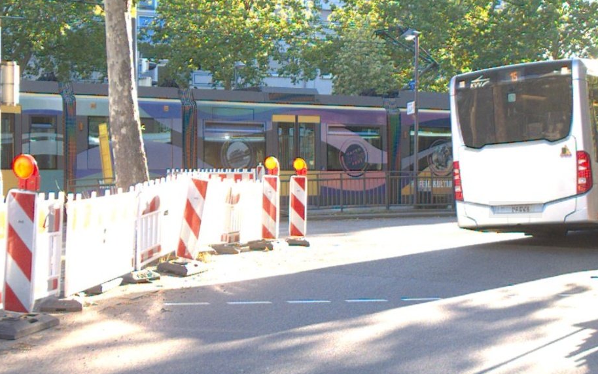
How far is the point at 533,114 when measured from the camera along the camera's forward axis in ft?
58.3

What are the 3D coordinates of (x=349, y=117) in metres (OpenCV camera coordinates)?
(1.42, -1.87, 29.98)

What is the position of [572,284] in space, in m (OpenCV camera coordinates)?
(3.52, 1.19, 13.85)

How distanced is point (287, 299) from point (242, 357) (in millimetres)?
3439

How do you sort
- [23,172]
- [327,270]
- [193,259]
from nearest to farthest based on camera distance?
[193,259], [327,270], [23,172]

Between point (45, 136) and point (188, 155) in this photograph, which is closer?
point (45, 136)

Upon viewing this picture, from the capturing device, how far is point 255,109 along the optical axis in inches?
1117

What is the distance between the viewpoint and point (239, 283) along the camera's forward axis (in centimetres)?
1302

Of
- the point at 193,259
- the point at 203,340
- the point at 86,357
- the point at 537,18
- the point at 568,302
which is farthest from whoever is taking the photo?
the point at 537,18

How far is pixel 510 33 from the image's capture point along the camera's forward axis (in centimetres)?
5374

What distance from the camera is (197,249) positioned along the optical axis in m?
13.8

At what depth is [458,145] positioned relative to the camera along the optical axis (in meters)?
18.6

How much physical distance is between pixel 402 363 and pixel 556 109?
10.2 m

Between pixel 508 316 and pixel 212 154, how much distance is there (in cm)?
1736

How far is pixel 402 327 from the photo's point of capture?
10.1 meters

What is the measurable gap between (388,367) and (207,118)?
1987 centimetres

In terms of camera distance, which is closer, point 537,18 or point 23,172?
point 23,172

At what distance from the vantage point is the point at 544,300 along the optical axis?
1235 cm

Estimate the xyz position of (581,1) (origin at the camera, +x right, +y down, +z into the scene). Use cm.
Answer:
(1374, -861, 5215)

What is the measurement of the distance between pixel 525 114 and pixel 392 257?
3.37m

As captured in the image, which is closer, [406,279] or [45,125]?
[406,279]

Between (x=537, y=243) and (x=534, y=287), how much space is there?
249 inches

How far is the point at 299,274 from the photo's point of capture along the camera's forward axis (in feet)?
47.1
